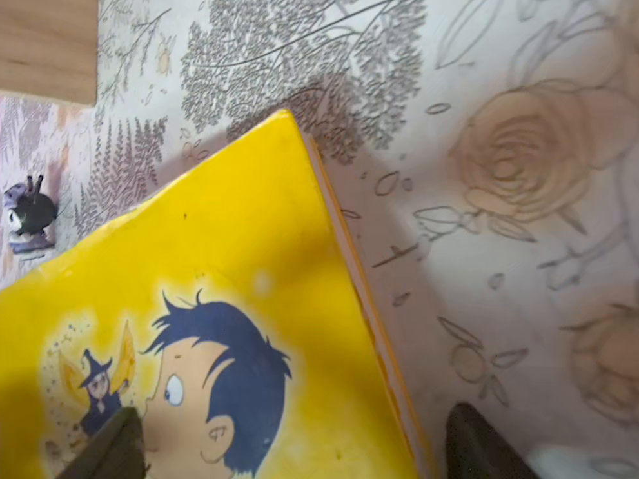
Along the camera's viewing axis, pixel (2, 349) is 185 millimeters out.
Pixel (62, 377) has a depth from the camera of 160 millimeters.
Comparing how far pixel (391, 165) and pixel (111, 28) are from the camera, the farther is pixel (111, 28).
The estimated depth of pixel (369, 370) from the camera is 100 millimeters.
The range from the camera to pixel (407, 57) is 109 millimeters.
Seen from the camera, pixel (367, 356) lies at a depth of 101 millimeters.
